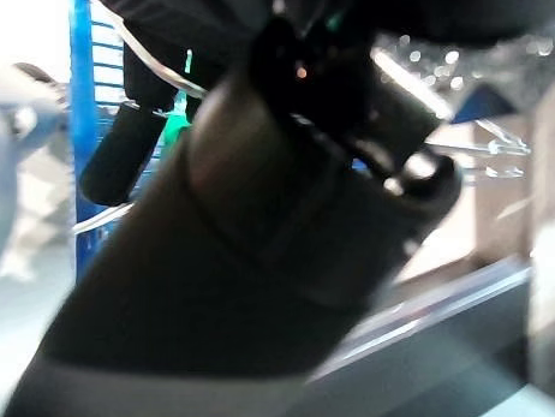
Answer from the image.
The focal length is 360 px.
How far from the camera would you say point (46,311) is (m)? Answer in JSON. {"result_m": 0.483}
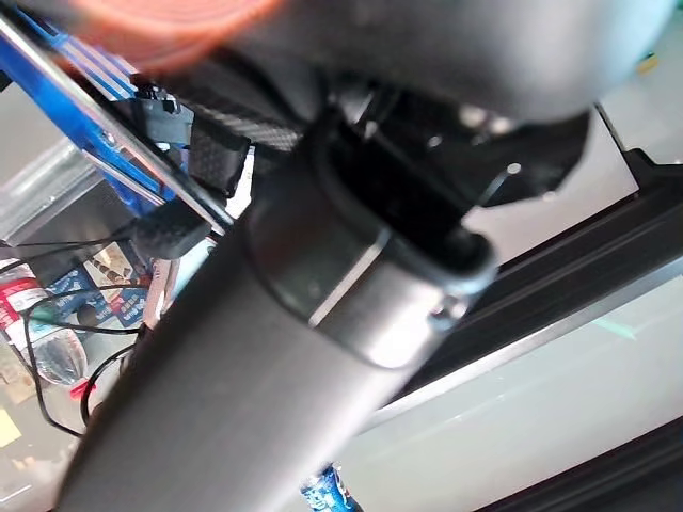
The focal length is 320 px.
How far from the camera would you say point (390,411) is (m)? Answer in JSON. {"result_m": 0.351}
